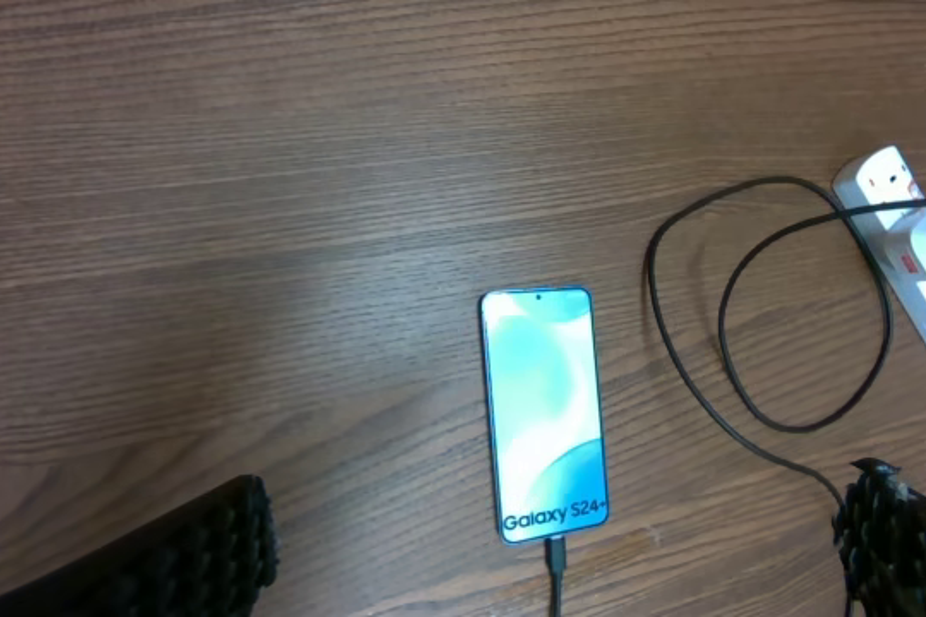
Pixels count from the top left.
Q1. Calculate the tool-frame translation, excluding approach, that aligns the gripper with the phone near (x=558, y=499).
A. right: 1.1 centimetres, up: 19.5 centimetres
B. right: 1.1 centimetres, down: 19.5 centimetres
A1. B

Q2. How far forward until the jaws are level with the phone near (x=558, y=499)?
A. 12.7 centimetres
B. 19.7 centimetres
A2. B

